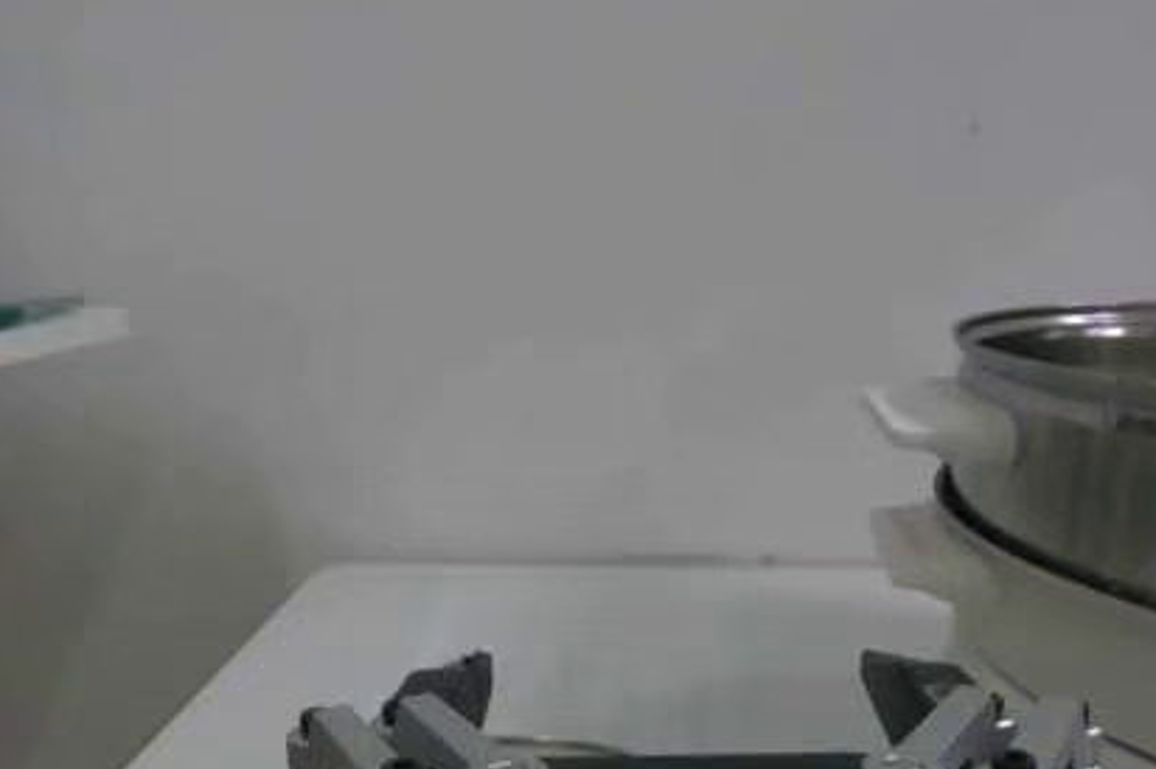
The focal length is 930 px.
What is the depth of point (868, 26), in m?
0.621
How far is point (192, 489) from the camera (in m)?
0.734
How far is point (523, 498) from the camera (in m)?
0.720
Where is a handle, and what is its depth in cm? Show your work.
Position in the image: (938, 419)
Opposite edges: (876, 420), (1014, 420)
Size in pixels = 1014 − 876 = 138 px
True size ≈ 5.1 cm
Depth = focal length × true size / size in pixels = 930 × 5.1 / 138 = 34.4 cm
